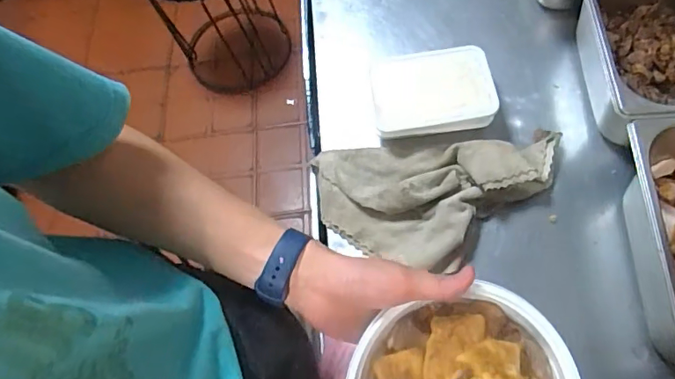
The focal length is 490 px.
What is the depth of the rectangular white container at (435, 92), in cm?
68.7
